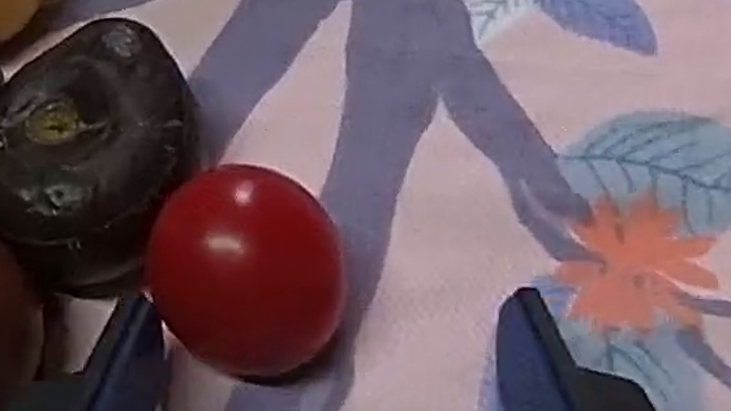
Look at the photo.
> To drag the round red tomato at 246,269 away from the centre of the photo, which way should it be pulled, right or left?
Left
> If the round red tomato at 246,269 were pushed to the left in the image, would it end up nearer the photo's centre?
No
